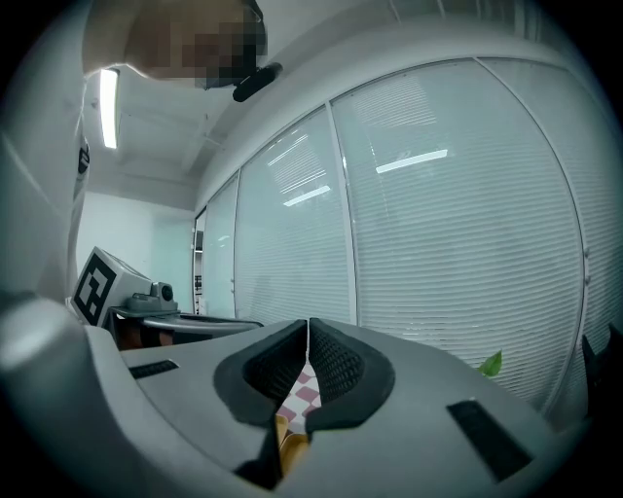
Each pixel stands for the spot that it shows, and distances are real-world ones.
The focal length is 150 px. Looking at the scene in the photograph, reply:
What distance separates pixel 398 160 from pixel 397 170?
0.056 metres

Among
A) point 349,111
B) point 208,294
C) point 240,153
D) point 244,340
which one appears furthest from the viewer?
point 208,294

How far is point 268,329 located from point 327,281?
632mm

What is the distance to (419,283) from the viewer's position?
465 mm

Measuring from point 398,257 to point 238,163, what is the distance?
67.19 inches

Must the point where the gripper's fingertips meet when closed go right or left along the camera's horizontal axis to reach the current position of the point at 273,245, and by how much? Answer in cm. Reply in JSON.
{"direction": "left", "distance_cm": 23.9}

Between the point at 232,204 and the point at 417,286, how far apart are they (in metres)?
1.614

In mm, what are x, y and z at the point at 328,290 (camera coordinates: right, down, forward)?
(86, 219, 686)

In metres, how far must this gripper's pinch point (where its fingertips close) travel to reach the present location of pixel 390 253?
0.546

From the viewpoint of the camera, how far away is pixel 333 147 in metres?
0.733

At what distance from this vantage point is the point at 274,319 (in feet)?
2.841

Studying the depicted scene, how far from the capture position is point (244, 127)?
152.7 centimetres

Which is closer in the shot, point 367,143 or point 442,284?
point 442,284

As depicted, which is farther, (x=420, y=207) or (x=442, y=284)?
(x=420, y=207)

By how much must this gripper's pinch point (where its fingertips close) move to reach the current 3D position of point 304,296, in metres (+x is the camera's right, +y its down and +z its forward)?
(-0.027, 0.223, 0.657)

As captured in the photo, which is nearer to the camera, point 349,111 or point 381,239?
point 381,239

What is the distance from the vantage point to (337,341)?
0.239 ft

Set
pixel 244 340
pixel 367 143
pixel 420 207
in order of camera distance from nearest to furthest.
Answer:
pixel 244 340 < pixel 420 207 < pixel 367 143

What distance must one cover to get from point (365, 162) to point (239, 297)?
129.4 centimetres

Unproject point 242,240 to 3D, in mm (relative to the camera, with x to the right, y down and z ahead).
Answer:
(-569, -35, 1173)

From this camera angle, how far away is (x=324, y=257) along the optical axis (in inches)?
28.35

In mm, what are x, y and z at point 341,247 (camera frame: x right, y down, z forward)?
(142, 12, 673)

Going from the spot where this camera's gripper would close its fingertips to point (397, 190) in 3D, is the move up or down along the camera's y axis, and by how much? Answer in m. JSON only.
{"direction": "up", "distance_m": 0.283}

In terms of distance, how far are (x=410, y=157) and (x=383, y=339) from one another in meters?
0.733

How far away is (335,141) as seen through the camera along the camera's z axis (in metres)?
0.727

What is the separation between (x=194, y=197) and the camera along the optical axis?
2453mm

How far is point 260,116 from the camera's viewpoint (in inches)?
52.08
